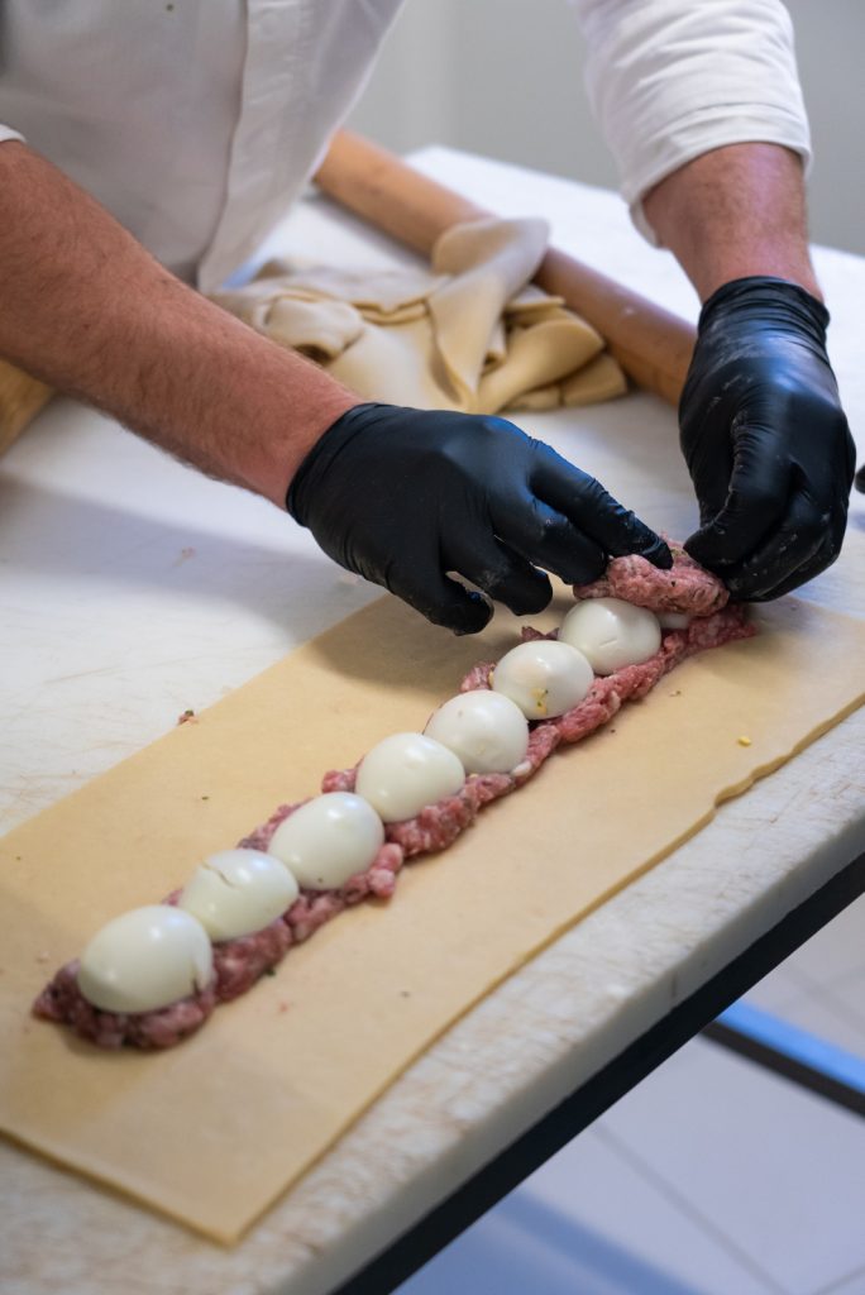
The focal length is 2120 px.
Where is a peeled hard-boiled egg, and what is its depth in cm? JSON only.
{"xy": [146, 960], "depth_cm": 89.2}
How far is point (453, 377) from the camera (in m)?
1.31
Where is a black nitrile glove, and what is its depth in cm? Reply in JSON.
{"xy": [457, 510], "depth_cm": 106.1}
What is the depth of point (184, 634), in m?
1.12
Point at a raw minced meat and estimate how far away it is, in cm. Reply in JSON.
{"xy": [433, 817], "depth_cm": 97.3}
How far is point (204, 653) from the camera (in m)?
1.11
